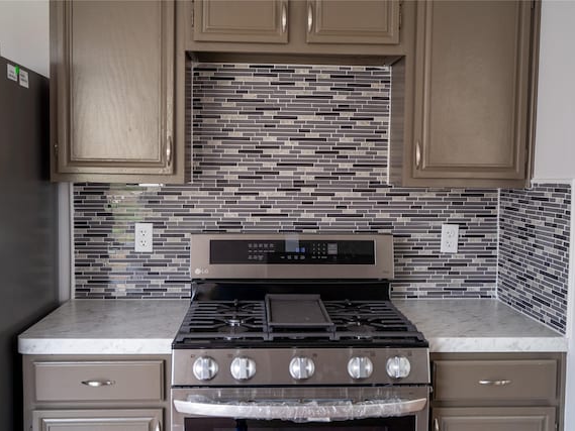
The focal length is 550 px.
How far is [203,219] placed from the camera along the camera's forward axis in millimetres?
2321

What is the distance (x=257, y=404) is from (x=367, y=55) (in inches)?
51.2

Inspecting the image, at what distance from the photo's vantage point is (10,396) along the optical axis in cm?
179

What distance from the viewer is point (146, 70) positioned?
1.98m

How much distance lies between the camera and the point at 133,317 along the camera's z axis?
6.68 ft

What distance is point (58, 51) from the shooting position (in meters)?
1.96

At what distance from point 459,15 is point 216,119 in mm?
1022

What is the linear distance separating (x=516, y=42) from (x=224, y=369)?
5.09ft

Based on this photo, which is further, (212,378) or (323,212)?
(323,212)

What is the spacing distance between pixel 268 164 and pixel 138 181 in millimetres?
563

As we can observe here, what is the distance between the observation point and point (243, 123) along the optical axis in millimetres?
2301

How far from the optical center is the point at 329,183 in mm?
2338

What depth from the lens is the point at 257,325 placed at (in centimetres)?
188

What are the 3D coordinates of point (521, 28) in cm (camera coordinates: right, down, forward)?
(86, -68, 200)

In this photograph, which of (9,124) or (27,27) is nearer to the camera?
(9,124)

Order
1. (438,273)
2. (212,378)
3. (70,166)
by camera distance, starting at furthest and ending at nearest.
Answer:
1. (438,273)
2. (70,166)
3. (212,378)

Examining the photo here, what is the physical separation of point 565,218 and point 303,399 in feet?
3.49

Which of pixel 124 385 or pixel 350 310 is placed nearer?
pixel 124 385

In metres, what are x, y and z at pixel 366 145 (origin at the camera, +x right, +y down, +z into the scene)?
(0.34, -0.30, 2.33)

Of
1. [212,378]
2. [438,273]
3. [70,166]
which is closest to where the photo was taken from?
[212,378]

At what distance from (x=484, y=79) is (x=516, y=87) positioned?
0.12m

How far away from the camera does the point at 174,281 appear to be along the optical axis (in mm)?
2331

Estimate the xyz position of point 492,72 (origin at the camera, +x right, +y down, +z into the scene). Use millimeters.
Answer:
(756, -529, 2017)
